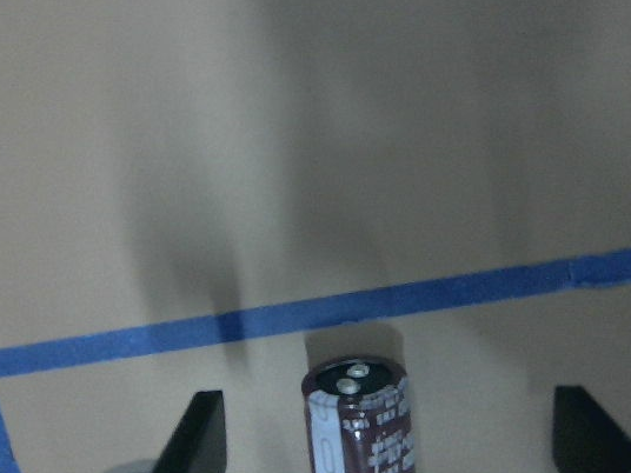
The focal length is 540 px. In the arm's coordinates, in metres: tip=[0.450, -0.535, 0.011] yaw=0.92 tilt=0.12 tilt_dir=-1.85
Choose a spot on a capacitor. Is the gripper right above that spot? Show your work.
Capacitor: at (360, 445)
Going straight down, the gripper lands at: (384, 400)
Gap right in the picture ≈ -0.006 m
Gap up in the picture ≈ -0.002 m
Picture right, in the arm's axes = (cos(yaw), sin(yaw)) = (cos(0.92), sin(0.92)) = (0.606, 0.796)
Picture up, in the arm's axes = (-sin(yaw), cos(yaw)) = (-0.796, 0.606)
Move = gap right × picture right + gap up × picture up = -0.006 × (0.606, 0.796) + (-0.002) × (-0.796, 0.606) = (-0.002, -0.006) m
Target = tip + move = (0.450, -0.535) + (-0.002, -0.006) = (0.448, -0.541) m
Length of the move = √((-0.002)² + (-0.006)²) = 0.006 m
Lined up (within 0.02 m)? 0.006 < 0.02, so yes
